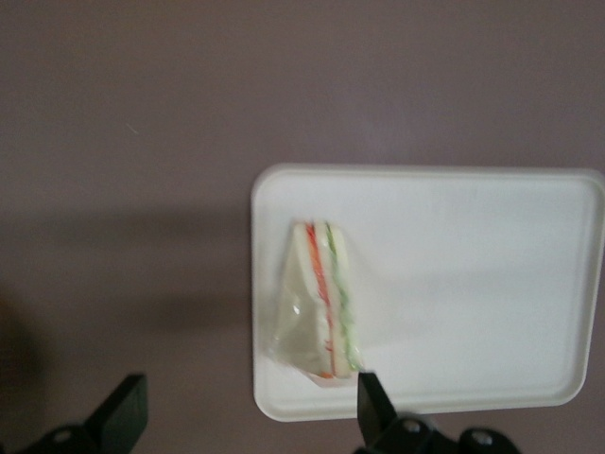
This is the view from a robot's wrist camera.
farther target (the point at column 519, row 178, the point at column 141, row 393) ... The point at column 519, row 178.
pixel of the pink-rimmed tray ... No pink-rimmed tray visible.
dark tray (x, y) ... Not in the image.
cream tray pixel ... column 474, row 245
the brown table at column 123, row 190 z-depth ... 345mm.
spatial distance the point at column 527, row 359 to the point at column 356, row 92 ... 354mm.
